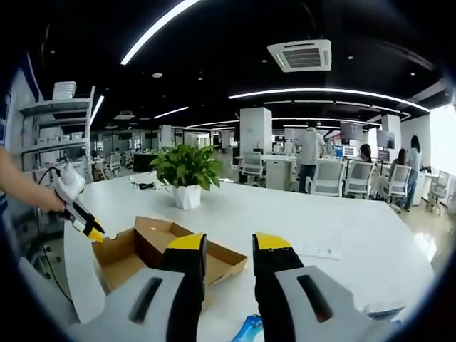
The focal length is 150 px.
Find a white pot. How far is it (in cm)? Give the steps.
Location: (186, 192)
Endpoints: (173, 198), (200, 197)
Apparent span = √((200 − 173)² + (198 − 197)²) = 27 px
True span ≈ 13.6 cm
Depth = focal length × true span ÷ apparent span = 150 × 13.6 ÷ 27 = 75.6 cm
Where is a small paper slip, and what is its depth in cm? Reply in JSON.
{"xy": [317, 251], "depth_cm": 36.2}
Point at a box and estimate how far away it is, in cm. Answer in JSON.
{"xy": [157, 253], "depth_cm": 28.9}
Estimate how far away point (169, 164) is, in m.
0.654
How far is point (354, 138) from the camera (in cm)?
217.6
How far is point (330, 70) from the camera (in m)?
2.113
